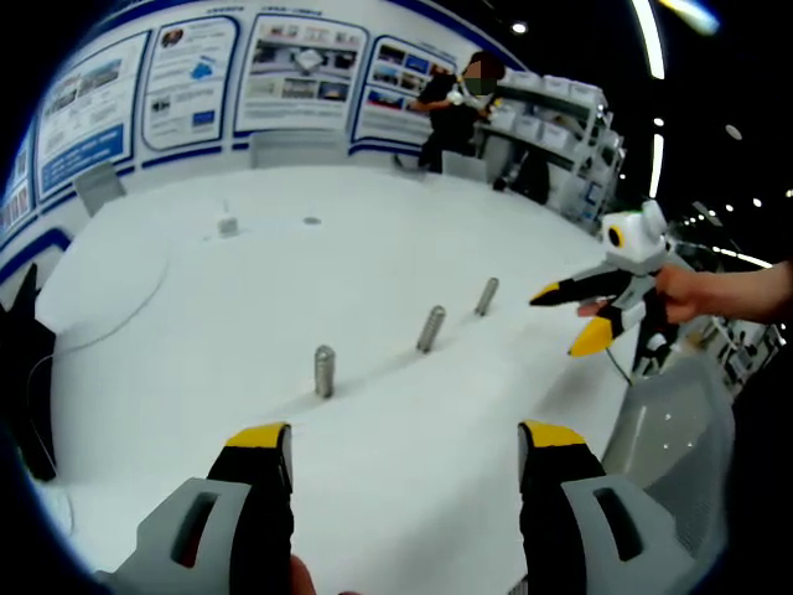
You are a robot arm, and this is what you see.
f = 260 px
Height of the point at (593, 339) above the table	10.6 centimetres.
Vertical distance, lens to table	20.6 centimetres.
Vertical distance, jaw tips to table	9.2 centimetres.
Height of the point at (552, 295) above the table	7.6 centimetres.
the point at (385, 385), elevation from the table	0.0 centimetres.
